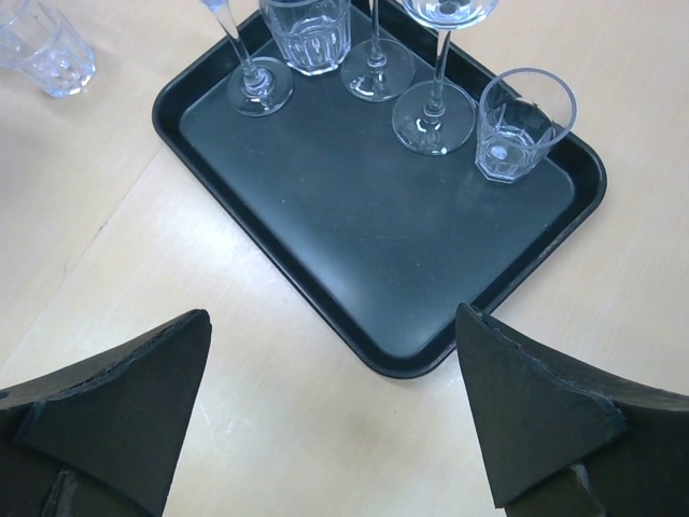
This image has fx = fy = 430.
Q: Is the small tumbler near (528, 108) less than 0.12 metres from the gripper's fingertips? Answer yes or no.
A: no
Q: How much left-right adjustment before the fingers are lined up with the black tray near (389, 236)?
A: 0.041 metres right
Q: Let me know the depth of the black tray.
A: approximately 0.350 metres
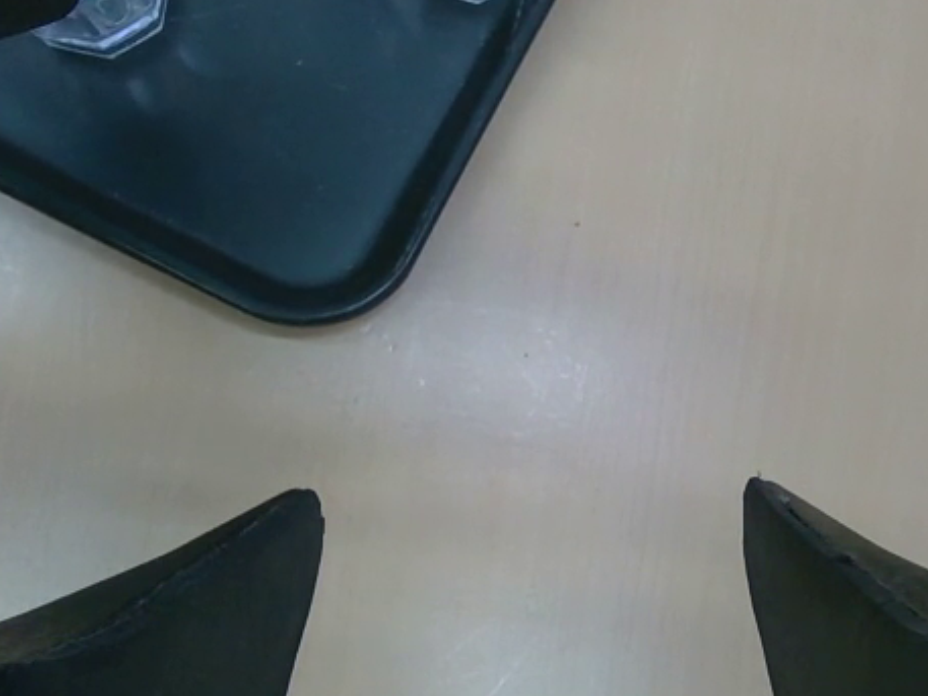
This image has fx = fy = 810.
Q: Is the black tray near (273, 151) less than 0.3 metres from the gripper's fingertips? Answer yes or no.
A: yes
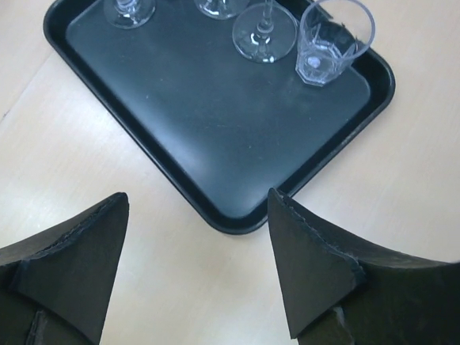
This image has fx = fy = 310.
Q: Is the black tray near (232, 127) less than 0.11 metres from the gripper's fingertips? Answer yes or no.
A: no
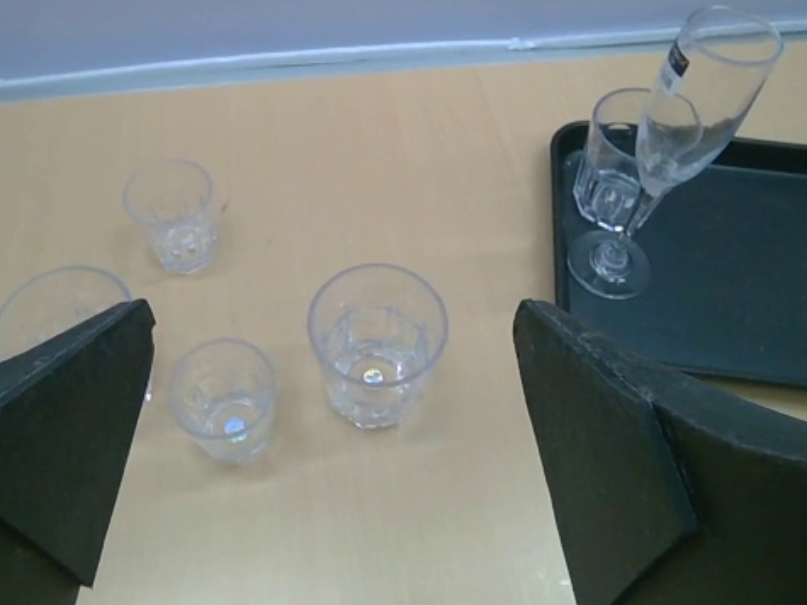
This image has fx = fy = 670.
Q: Is the short tumbler near (379, 325) less than 0.15 metres from the gripper's fingertips? Answer yes or no.
A: no
